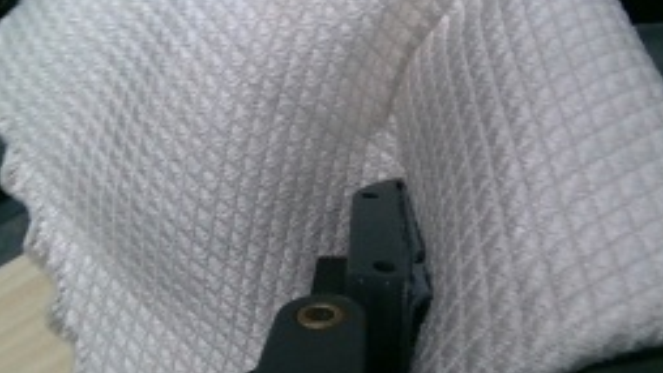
Taking depth into account, the white cloth seen at [348, 123] and the spot at pixel [202, 366] are 6.5 cm apart.
Looking through the camera, the spot at pixel [661, 189] is about 7.2 cm away.
The white cloth seen at [348, 123] has a depth from the camera of 12.3 cm.
The estimated depth of the spot at pixel [533, 249] from the camera is 7.3 cm.
The spot at pixel [202, 366] lies at roughly 13.2 cm from the camera.
